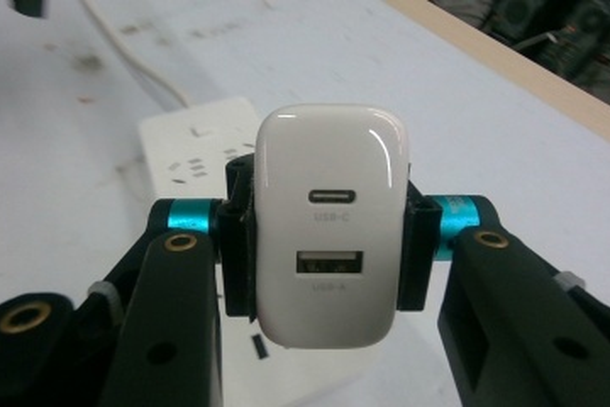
(1) Given the charger and the strip, return the one closer to the camera.
Solution: the charger
(2) Width of the charger please. Use centimetres.
Solution: about 3.4 centimeters
(3) how long the charger in real life
Use centimetres.
Solution: about 5.9 centimeters
